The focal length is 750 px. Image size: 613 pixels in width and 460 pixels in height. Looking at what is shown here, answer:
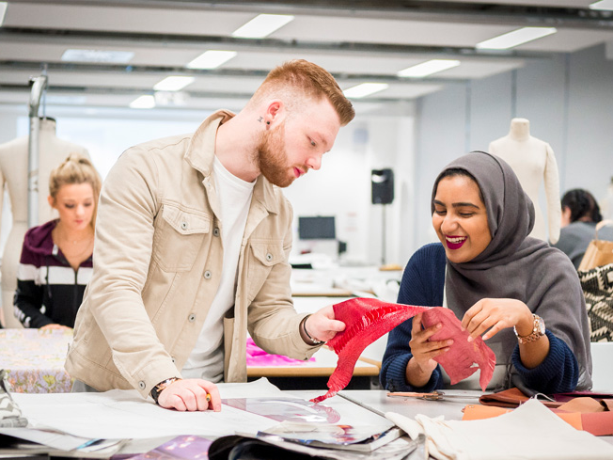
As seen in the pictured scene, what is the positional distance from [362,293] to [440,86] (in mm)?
6499

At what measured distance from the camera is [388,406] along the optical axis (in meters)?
1.92

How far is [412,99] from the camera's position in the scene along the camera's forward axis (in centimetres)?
1344

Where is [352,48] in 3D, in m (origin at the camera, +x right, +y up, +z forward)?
(0.54, 2.16, 8.94)

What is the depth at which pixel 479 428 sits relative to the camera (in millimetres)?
1523

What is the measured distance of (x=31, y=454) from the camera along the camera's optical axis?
4.26 feet

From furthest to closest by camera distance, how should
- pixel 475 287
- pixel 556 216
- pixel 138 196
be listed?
pixel 556 216 > pixel 475 287 > pixel 138 196

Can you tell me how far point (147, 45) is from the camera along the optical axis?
853 centimetres

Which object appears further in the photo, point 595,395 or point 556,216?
point 556,216

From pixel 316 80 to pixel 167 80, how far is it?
9537mm

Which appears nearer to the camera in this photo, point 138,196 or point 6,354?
point 138,196

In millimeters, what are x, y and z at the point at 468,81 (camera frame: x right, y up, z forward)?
(2422, 2219, 11239)

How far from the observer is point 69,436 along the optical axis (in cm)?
138

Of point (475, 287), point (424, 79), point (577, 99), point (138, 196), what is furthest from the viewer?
point (424, 79)

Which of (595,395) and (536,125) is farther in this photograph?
(536,125)

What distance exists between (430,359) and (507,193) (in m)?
0.55

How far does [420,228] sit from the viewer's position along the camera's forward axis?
42.2ft

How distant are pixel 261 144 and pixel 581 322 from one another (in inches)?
42.0

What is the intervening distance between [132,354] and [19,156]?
3667 mm

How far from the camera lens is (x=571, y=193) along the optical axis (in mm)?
6456

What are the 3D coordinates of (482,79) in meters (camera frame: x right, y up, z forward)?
(2.63, 2.25, 11.25)

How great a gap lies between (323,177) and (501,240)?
1350 cm

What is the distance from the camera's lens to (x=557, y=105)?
376 inches
